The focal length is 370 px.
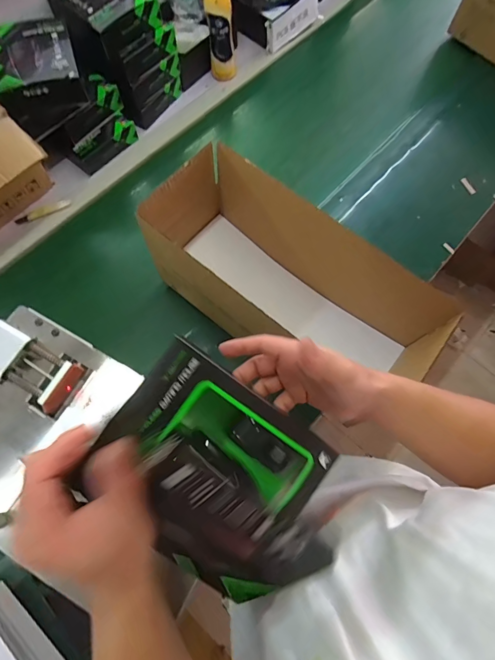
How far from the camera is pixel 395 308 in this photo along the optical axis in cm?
65.7

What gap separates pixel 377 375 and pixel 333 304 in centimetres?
43.2

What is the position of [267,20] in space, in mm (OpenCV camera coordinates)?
(53, -815, 968)

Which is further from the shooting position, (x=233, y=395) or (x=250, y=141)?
(x=250, y=141)

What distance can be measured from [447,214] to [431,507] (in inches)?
33.96

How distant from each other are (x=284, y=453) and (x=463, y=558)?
0.494 feet

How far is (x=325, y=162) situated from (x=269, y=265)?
40.7 cm

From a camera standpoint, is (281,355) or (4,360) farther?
(4,360)

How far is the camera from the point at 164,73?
0.892 meters

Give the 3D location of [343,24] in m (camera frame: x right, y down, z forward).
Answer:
(0.292, -0.931, 1.121)

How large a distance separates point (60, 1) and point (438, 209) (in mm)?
965

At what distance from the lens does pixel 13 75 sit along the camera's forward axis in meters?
0.694

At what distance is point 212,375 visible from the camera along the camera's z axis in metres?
0.319

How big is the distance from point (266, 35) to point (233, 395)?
1.089 metres

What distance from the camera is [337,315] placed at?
0.778 metres

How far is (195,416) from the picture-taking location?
1.210 ft

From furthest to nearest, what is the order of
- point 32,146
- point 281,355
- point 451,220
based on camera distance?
point 451,220 > point 32,146 > point 281,355

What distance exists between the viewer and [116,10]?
0.743m

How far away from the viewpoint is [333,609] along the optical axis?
275 mm

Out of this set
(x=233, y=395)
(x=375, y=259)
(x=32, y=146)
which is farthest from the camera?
(x=32, y=146)

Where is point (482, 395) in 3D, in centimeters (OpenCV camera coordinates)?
(92.9, 25.8, 145.6)

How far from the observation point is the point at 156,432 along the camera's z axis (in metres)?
0.303

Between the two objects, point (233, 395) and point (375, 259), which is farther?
point (375, 259)
